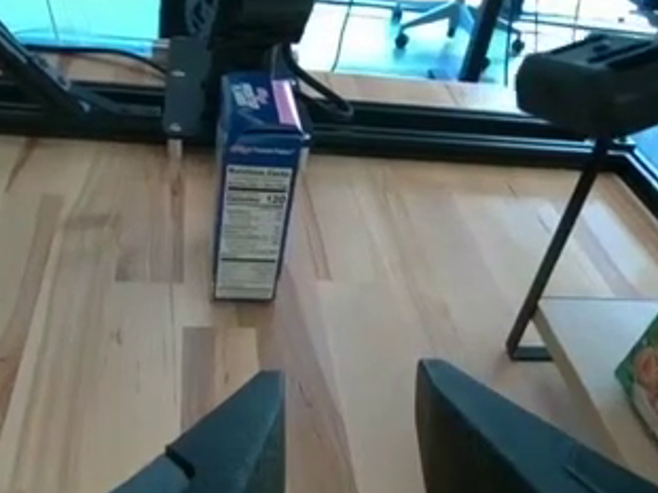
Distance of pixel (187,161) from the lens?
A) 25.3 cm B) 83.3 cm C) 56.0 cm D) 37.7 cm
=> C
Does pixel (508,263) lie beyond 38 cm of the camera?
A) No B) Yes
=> B
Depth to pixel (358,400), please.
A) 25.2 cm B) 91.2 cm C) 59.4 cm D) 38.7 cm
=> D
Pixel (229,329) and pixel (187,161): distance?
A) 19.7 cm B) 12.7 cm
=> A
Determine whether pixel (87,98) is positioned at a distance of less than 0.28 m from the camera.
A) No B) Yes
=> A
